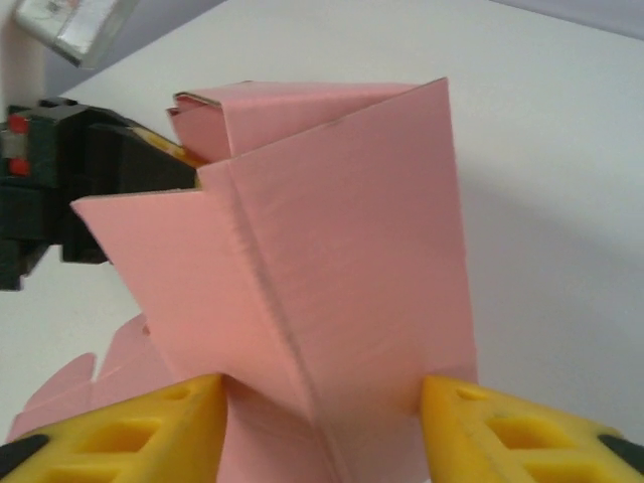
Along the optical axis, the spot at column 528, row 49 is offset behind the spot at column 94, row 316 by seven centimetres.
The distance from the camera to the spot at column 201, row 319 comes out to eight centimetres.
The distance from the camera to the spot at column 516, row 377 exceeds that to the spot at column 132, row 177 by six centimetres.
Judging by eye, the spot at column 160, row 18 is sixty-three centimetres from the camera.
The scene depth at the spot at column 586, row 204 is twenty-eight centimetres.
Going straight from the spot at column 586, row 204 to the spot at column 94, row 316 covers thirty-nine centimetres.
